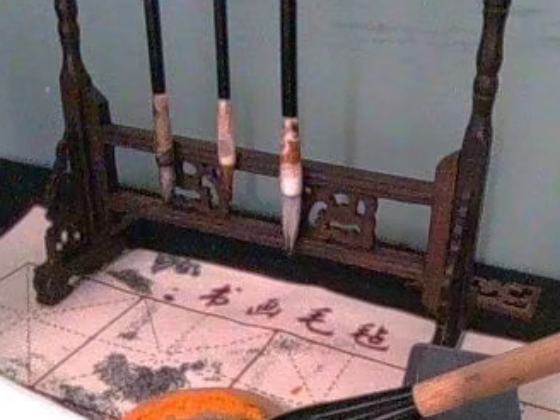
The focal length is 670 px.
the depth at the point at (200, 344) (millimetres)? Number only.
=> 408
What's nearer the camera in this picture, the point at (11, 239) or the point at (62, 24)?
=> point at (62, 24)
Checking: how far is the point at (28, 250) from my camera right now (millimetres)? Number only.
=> 519
